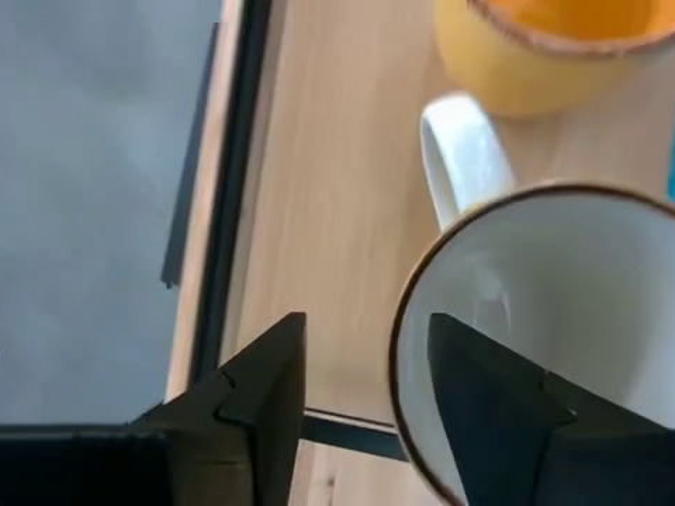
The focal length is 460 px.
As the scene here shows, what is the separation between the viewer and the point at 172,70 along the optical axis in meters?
1.277

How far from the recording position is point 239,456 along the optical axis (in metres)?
0.052

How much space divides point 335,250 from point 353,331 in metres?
0.041

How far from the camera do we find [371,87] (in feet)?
0.741

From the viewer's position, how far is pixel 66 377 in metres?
1.320

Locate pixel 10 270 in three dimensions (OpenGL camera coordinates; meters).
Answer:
(-0.988, -0.053, -1.355)

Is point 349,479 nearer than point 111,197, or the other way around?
point 349,479

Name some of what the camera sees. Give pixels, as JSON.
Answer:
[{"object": "orange mug", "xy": [556, 44]}, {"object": "cream mug", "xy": [584, 353]}]

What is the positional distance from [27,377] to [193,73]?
102.6 centimetres

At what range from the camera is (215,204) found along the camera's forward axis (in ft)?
1.174

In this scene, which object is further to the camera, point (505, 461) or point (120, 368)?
point (120, 368)

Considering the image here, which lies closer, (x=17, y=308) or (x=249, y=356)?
(x=249, y=356)

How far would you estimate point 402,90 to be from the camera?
0.734ft

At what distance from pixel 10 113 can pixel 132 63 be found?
421 millimetres

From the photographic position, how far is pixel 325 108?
23.0cm

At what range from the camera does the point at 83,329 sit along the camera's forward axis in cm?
131.2

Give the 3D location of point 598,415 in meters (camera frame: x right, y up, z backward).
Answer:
(0.035, -0.022, -0.061)

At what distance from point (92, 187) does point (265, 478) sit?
145.2 centimetres
